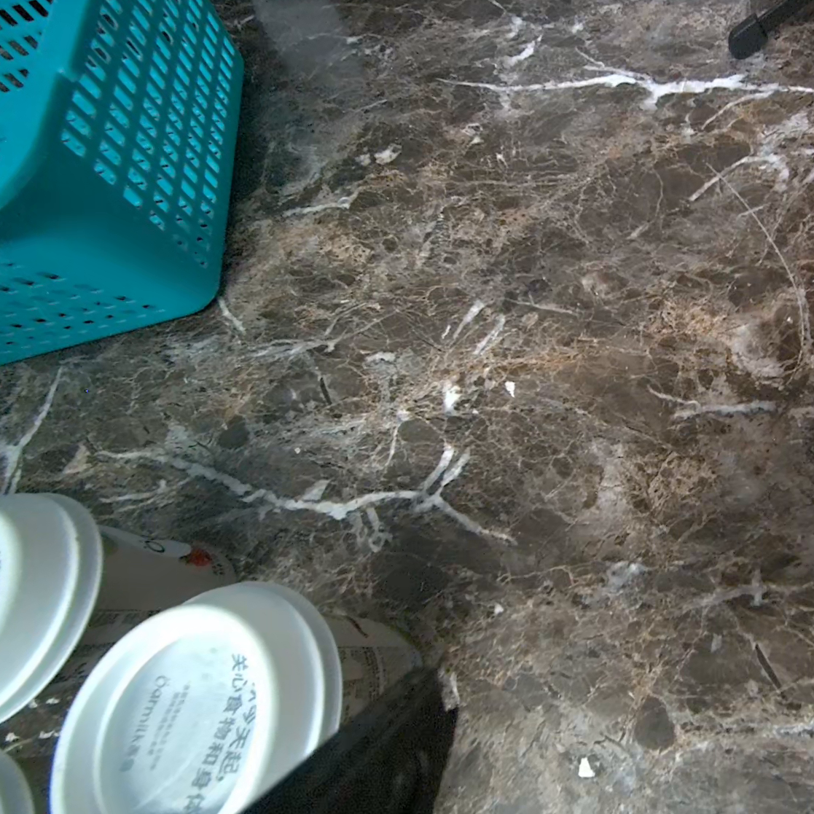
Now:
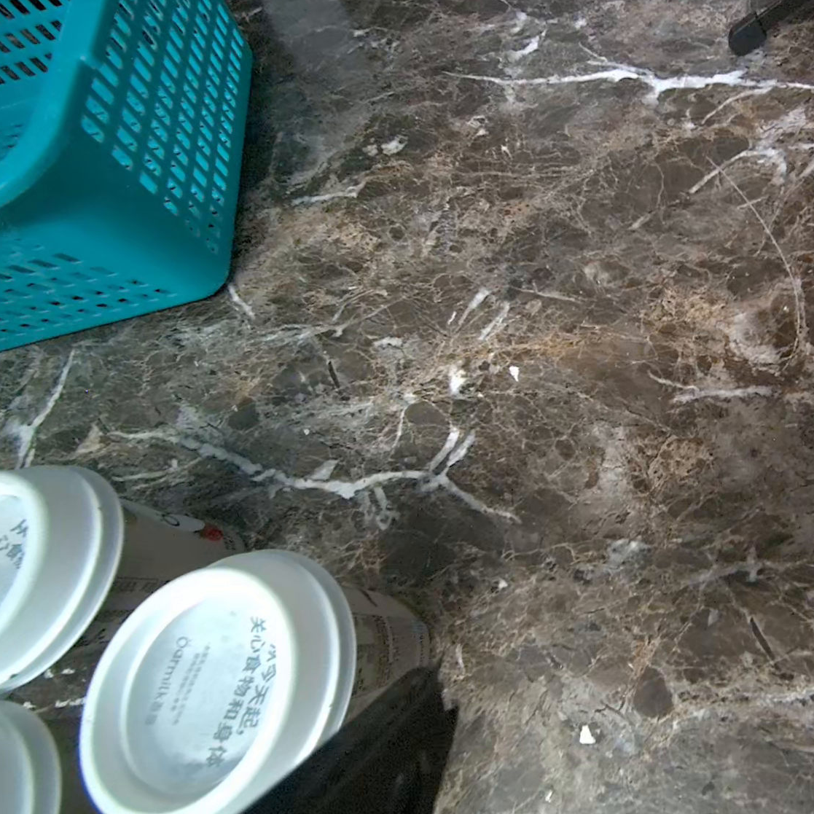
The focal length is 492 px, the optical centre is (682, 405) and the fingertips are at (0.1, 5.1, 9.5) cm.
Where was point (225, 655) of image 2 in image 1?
[205, 695]
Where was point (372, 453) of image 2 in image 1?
[364, 473]
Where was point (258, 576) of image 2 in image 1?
[238, 613]
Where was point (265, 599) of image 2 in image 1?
[246, 637]
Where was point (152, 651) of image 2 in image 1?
[131, 688]
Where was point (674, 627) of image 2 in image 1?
[676, 654]
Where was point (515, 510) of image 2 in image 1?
[511, 531]
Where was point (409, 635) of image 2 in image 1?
[401, 665]
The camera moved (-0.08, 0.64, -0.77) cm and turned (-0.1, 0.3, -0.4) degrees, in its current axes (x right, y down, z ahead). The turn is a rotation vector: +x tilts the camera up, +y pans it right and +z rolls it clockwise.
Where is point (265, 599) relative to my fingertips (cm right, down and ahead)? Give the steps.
Same point in image 1: (246, 637)
Lens distortion: small
Corrected for the turn = (246, 637) rotated by (0.1, -0.3, 0.4) degrees = (240, 634)
Disparity in y = 634 - 599 = 35 px
Pixels from centre = 634 - 405 = 229 px
Depth = (focal length * move down - pixels from centre * move ahead) / disparity = (492 * 0.64 - 229 * (-0.77)) / 35 = (314.88 - (-176.33)) / 35 = 491.21 / 35 = 14.0 cm
Right of the camera ~ -11.9 cm
Down from the camera ~ 5.1 cm
From the fingertips = (right, down, depth) - fingertips = (-11.9, 5.1, 14.0) - (0.1, 5.1, 9.5) = (-12.0, 0.0, 4.5) cm
Between the fingers? no
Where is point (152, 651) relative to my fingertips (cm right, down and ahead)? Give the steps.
Same point in image 1: (131, 688)
Lens distortion: small
Corrected for the turn = (131, 688) rotated by (0.1, -0.3, 0.4) degrees = (124, 685)
Disparity in y = 685 - 651 = 34 px
Pixels from centre = 685 - 405 = 280 px
Depth = (focal length * move down - pixels from centre * move ahead) / disparity = (492 * 0.64 - 280 * (-0.77)) / 34 = (314.88 - (-215.6)) / 34 = 530.48 / 34 = 15.6 cm
Right of the camera ~ -16.9 cm
Down from the camera ~ 7.3 cm
From the fingertips = (right, down, depth) - fingertips = (-16.9, 7.3, 15.6) - (0.1, 5.1, 9.5) = (-17.0, 2.2, 6.1) cm
Between the fingers? no
